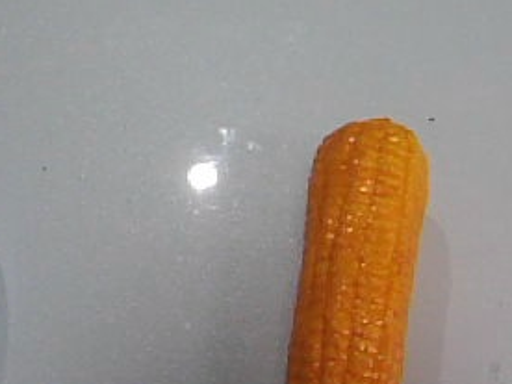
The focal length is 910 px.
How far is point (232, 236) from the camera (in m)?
0.362
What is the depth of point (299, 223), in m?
0.364
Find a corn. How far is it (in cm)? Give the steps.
Location: (370, 179)
Edge pixels: (297, 300), (407, 313)
Size in pixels = sqrt((407 - 297)**2 + (313 - 300)**2) = 111 px
Actual size ~ 3.8 cm
Distance from the camera = focal length * actual size / size in pixels = 910 * 3.8 / 111 = 31.2 cm
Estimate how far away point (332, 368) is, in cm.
29.6
